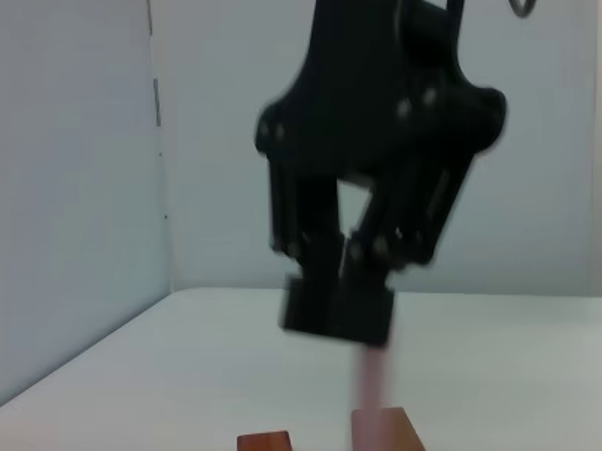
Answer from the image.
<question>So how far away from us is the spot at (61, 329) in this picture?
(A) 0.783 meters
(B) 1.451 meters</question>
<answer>A</answer>
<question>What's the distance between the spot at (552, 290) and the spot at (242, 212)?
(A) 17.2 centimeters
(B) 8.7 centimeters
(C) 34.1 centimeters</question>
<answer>C</answer>
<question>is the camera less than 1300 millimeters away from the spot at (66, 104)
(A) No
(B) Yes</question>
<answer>B</answer>
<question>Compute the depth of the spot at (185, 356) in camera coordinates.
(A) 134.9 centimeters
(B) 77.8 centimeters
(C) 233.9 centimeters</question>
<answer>B</answer>
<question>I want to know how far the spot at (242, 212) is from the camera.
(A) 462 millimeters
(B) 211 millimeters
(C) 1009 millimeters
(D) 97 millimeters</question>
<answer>C</answer>
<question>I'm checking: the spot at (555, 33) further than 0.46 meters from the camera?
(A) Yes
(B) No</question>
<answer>A</answer>
